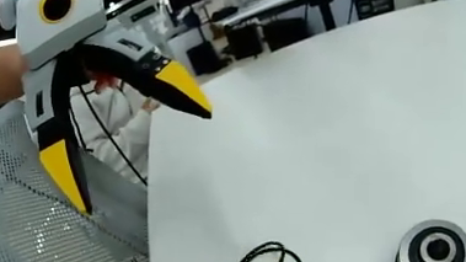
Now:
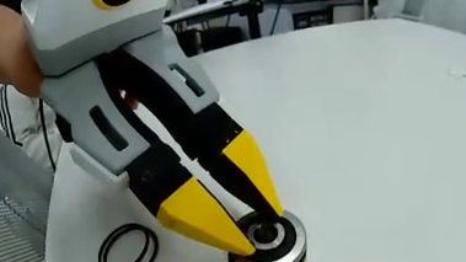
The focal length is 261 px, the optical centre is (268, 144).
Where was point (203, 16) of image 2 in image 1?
[274, 10]
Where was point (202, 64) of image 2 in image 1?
[288, 59]
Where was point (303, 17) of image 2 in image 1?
[364, 2]
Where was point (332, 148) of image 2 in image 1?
[460, 144]
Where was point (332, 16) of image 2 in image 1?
out of view
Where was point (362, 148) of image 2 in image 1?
out of view
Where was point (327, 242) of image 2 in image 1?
out of view
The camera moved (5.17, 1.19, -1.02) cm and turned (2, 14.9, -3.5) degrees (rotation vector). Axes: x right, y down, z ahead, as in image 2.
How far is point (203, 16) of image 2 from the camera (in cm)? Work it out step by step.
Same point in image 1: (274, 10)
Lens distortion: too large to triangulate
Depth by eye: about 58.8 cm
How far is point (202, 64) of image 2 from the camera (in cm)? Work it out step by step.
Same point in image 1: (288, 59)
Lens distortion: too large to triangulate
Depth by eye: about 47.4 cm
